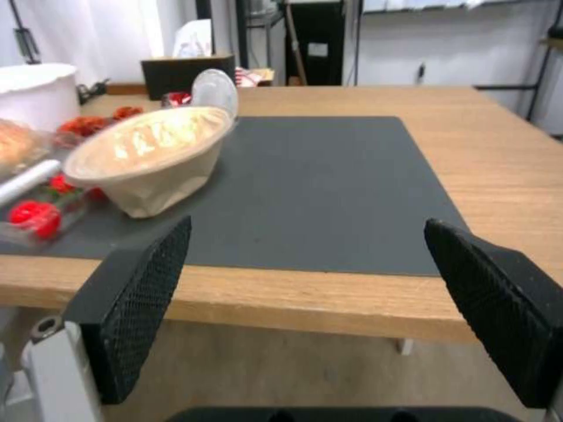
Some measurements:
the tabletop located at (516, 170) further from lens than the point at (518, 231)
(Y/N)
Y
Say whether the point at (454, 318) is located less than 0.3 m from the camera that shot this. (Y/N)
Y
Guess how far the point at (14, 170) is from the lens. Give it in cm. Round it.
43 cm
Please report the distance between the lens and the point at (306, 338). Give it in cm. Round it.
111 cm
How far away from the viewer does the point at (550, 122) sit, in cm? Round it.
239 cm
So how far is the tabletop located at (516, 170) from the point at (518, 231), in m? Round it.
0.13 m
